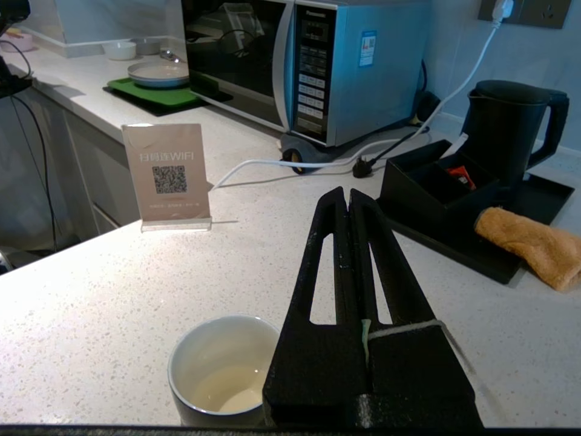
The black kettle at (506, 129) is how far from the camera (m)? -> 0.612 metres
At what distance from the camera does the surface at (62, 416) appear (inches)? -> 14.0 inches
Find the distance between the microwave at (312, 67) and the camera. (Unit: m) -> 0.729 metres
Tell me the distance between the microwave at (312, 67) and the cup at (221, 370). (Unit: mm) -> 578 millimetres
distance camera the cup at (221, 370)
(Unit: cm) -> 32.5 centimetres
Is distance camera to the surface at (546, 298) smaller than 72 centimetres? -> Yes
